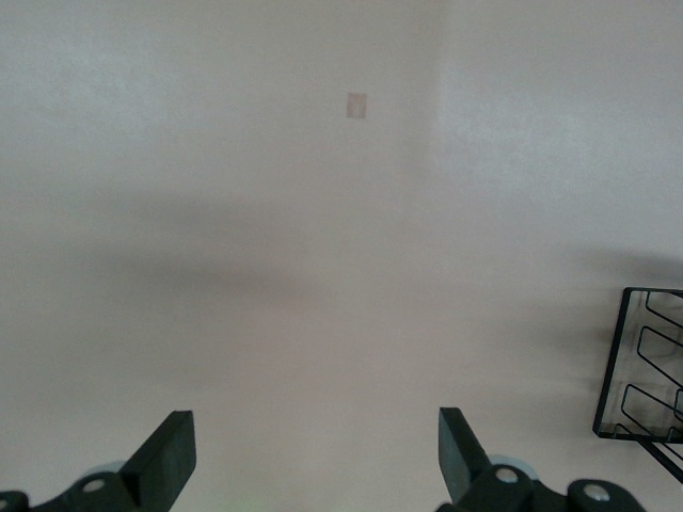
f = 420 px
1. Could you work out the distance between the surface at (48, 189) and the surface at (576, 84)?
27.2 in.
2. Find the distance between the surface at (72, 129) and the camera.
20.8 in.
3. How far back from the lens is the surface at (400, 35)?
19.4 in.
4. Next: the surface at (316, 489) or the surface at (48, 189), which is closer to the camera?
The surface at (48, 189).
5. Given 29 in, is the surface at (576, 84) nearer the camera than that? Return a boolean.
True
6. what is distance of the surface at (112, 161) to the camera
21.1 in.
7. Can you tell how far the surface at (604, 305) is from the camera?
22.1 in.
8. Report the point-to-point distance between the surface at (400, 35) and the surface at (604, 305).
17.5 in.
